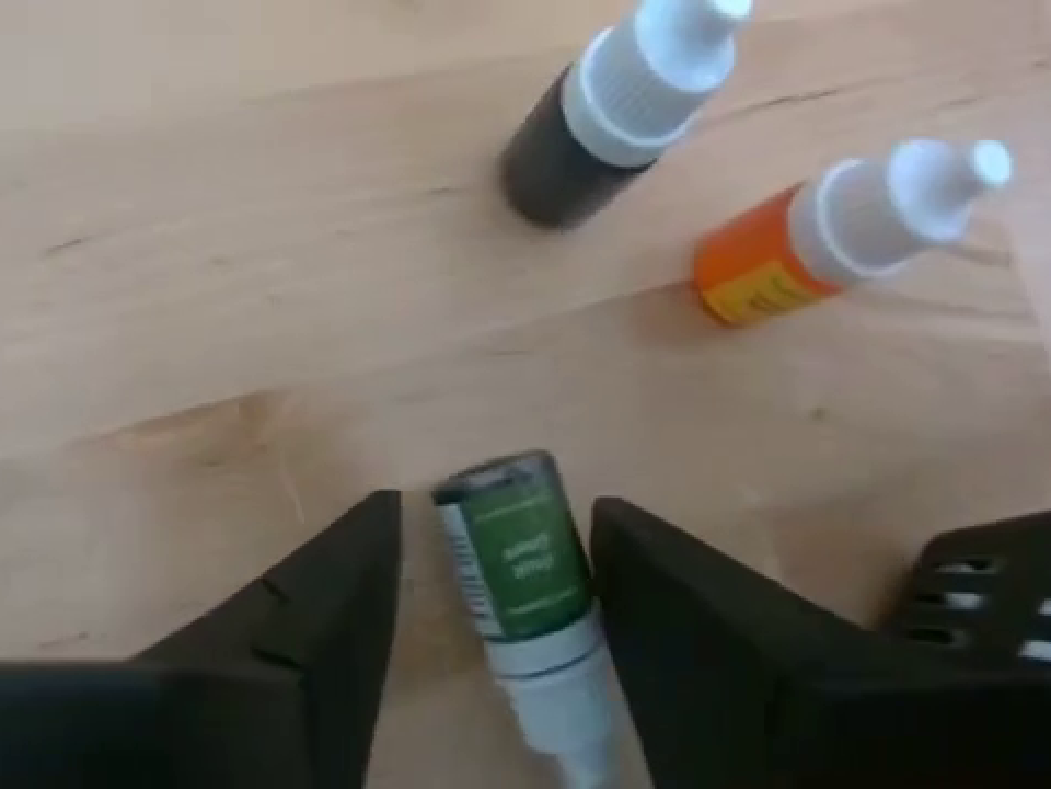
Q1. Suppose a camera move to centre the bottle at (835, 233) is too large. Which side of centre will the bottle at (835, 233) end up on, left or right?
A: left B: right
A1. A: left

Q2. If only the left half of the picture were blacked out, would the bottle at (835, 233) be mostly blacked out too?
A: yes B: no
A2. B: no

